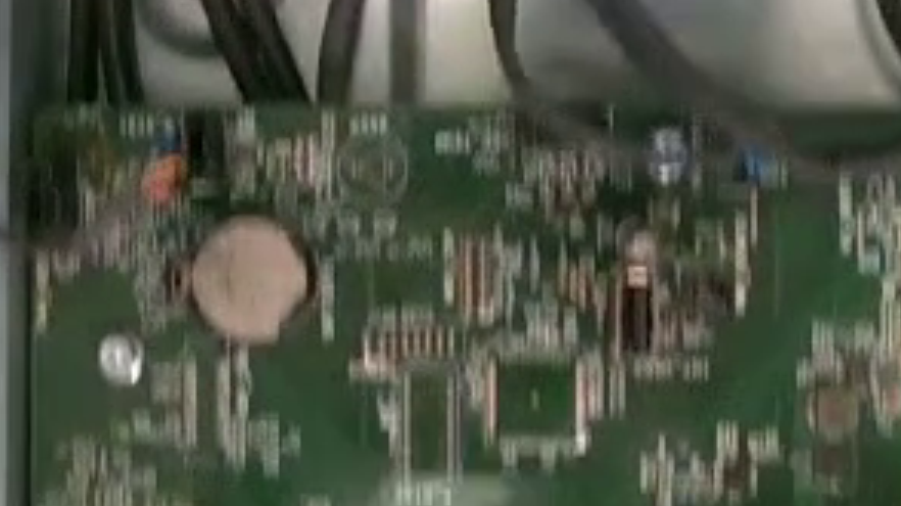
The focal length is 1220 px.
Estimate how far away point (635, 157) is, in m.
0.208
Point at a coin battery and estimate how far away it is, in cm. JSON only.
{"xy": [249, 277], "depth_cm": 20.6}
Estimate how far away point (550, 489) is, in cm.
20.8
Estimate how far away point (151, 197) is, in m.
0.212
